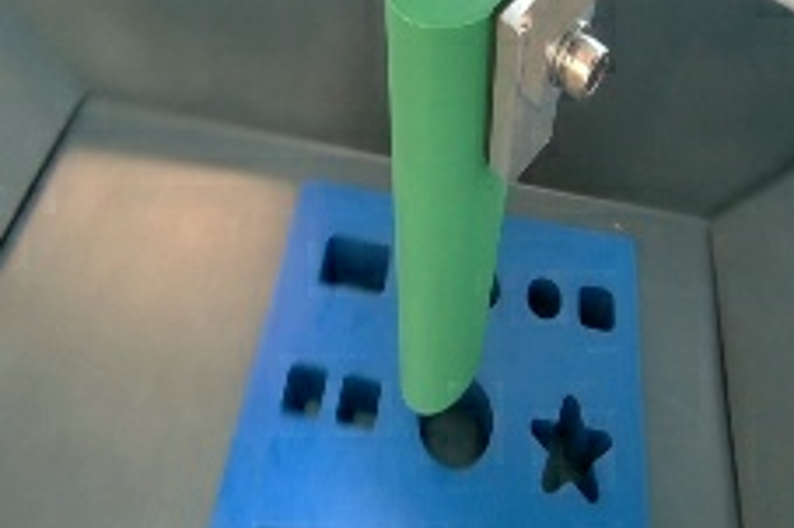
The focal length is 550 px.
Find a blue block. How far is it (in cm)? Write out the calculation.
Location: (536, 480)
Edge pixels: (239, 423), (641, 423)
Span in the image = 641 - 239 = 402 px
Actual span ≈ 22.9 cm
Distance = focal length × actual span / span in the image = 550 × 22.9 / 402 = 31.3 cm
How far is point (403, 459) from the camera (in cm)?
30.1
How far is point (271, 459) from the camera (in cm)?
29.9
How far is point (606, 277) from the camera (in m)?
0.353
